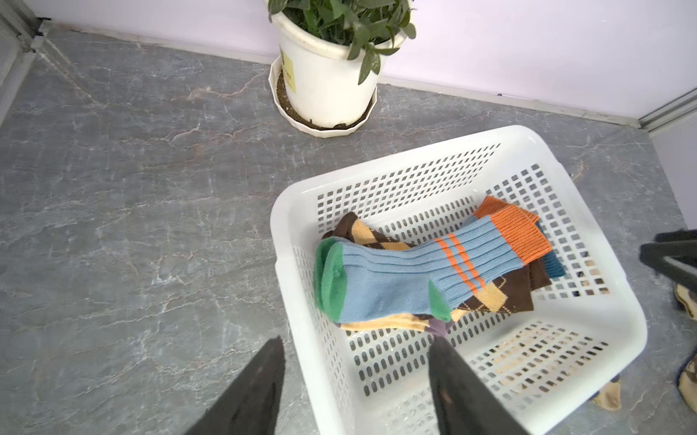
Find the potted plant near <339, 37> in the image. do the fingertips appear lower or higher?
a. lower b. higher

a. lower

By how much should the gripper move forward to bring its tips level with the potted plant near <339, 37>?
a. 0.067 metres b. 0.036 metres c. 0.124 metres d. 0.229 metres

d. 0.229 metres

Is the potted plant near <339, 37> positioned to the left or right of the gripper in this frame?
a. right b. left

b. left

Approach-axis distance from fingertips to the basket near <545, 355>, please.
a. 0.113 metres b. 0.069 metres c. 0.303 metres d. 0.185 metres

a. 0.113 metres

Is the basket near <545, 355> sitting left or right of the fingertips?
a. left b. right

b. right

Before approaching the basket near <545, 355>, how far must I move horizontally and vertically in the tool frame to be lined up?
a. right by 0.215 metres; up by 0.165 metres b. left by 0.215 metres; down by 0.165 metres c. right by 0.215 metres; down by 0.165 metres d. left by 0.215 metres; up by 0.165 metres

c. right by 0.215 metres; down by 0.165 metres

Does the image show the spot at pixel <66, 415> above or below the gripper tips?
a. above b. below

b. below

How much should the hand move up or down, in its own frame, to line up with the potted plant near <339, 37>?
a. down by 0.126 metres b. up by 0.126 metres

b. up by 0.126 metres

